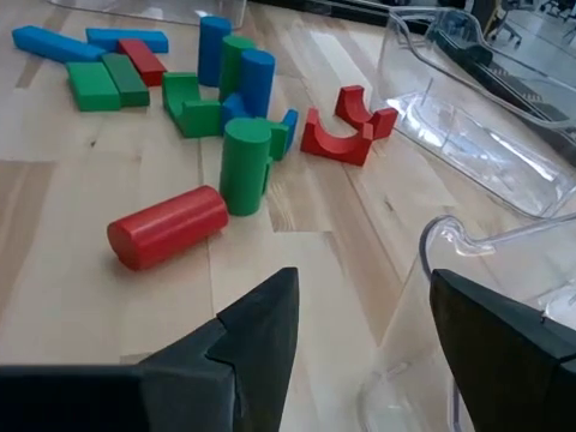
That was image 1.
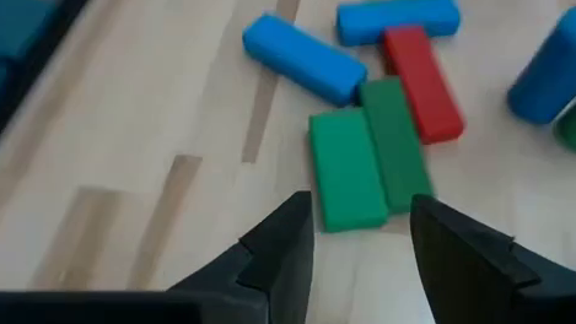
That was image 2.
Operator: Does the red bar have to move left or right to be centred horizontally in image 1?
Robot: right
